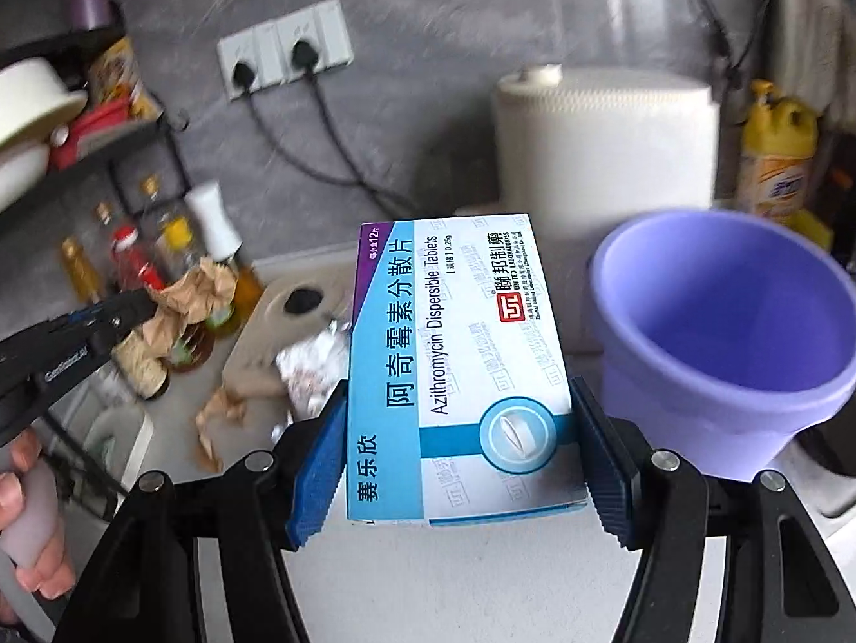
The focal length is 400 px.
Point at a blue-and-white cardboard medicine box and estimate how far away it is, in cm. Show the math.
Location: (460, 368)
Opposite edges: (349, 379), (563, 360)
Span in pixels = sqrt((563 - 349)^2 + (379 - 360)^2) = 215 px
True span ≈ 6.2 cm
Distance from the camera = focal length * true span / span in pixels = 400 * 6.2 / 215 = 11.5 cm
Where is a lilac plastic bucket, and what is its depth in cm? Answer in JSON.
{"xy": [731, 329], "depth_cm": 28.9}
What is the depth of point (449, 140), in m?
0.486
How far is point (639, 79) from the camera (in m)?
0.299
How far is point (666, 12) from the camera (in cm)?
37.9
